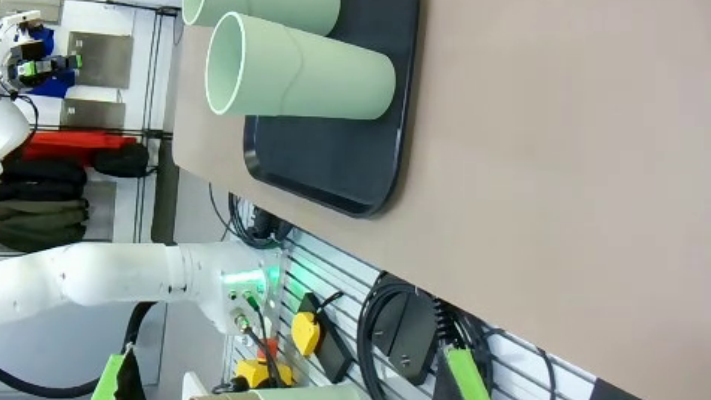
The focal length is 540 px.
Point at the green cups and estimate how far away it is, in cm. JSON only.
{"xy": [303, 70], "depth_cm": 43.5}
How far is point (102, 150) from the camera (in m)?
4.022
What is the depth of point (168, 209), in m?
4.478
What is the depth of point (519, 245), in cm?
35.9
